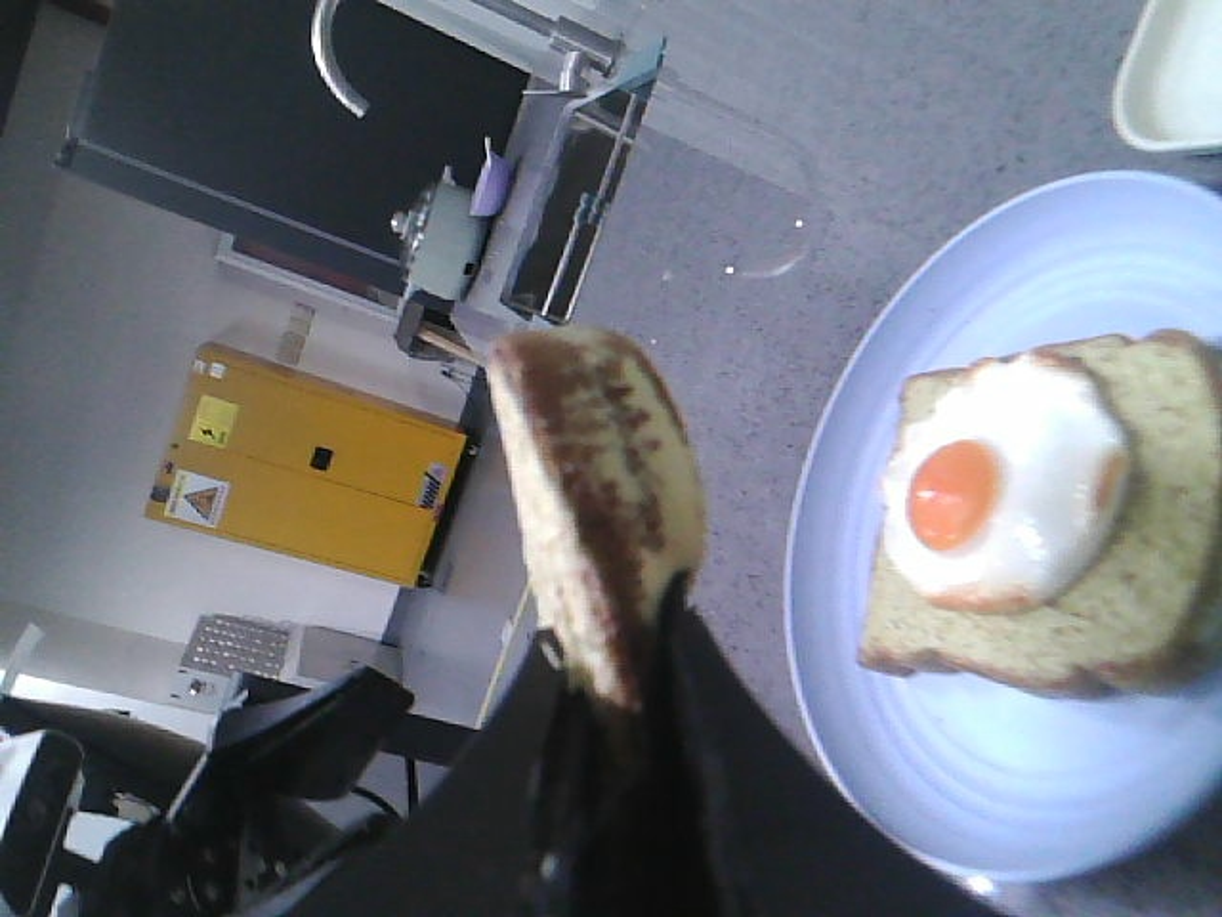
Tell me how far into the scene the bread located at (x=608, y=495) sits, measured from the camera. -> The depth is 10.4 cm.
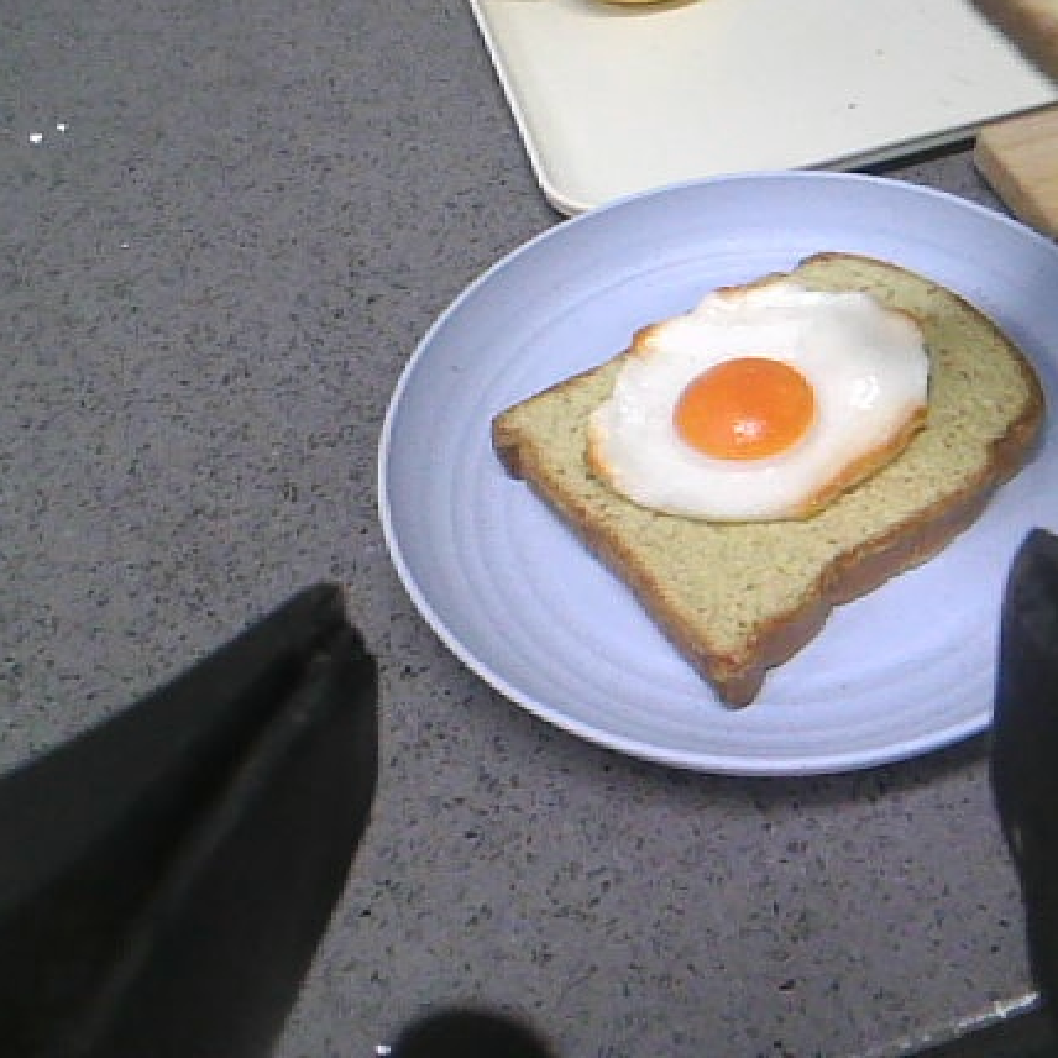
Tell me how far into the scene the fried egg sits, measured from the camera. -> The depth is 33.8 cm.
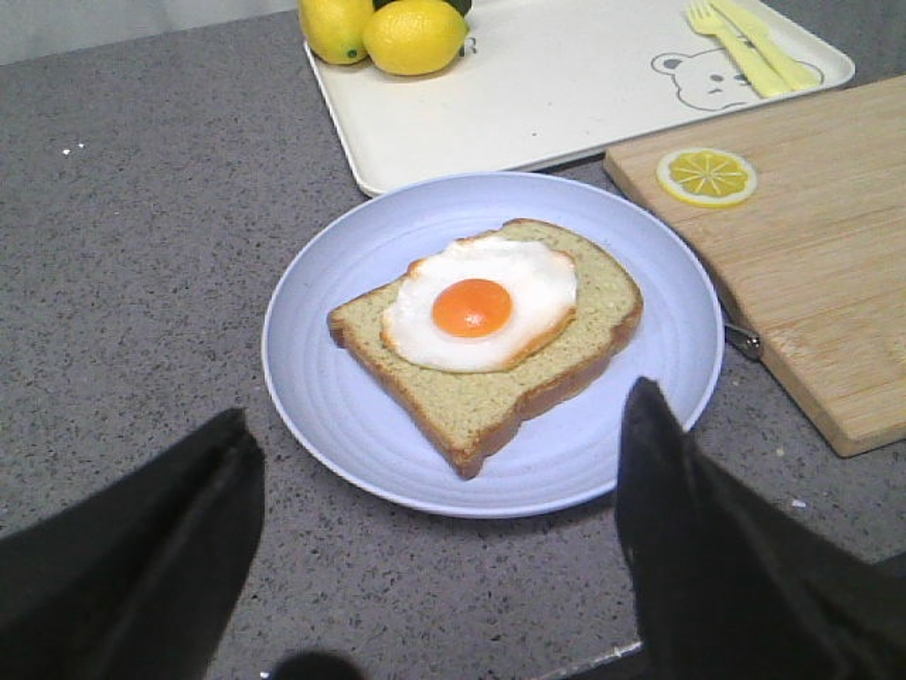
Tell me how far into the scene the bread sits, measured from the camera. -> The depth is 31.1 cm.
